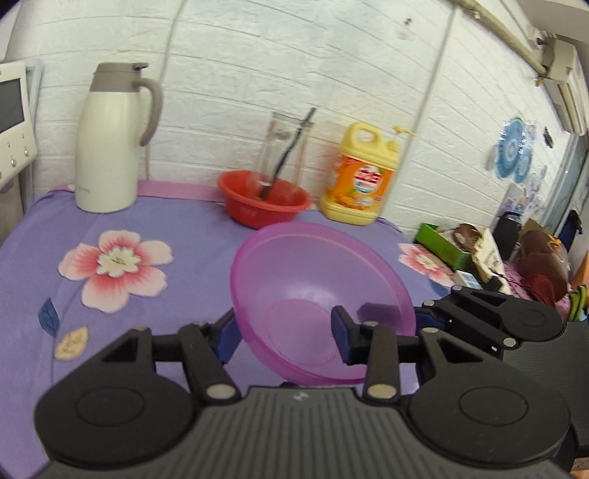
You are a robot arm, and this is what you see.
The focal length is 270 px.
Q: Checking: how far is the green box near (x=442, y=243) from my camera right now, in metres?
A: 0.871 metres
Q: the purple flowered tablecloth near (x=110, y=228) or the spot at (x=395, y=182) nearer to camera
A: The purple flowered tablecloth near (x=110, y=228)
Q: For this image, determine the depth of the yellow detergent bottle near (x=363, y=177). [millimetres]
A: 597 millimetres
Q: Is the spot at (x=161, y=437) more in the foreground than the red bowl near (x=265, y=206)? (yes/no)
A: Yes
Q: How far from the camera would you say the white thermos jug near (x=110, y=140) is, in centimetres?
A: 33.3 centimetres
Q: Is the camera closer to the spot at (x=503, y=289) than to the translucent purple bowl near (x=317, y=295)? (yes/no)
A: No
